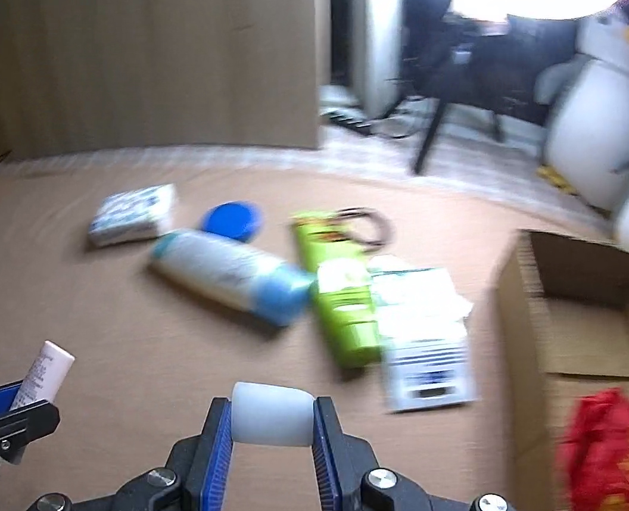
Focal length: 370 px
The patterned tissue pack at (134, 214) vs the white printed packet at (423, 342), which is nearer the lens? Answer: The white printed packet.
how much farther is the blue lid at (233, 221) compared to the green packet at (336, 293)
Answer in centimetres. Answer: 5.8 cm.
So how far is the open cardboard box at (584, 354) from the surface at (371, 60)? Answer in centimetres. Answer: 39.3 cm.
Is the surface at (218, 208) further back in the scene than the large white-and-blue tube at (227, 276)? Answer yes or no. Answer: Yes.
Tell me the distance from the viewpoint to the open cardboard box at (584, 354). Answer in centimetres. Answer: 24.0 cm.
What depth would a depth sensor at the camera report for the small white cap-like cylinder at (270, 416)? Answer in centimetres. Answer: 10.9 cm.
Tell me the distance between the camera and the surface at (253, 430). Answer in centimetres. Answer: 10.8 cm.
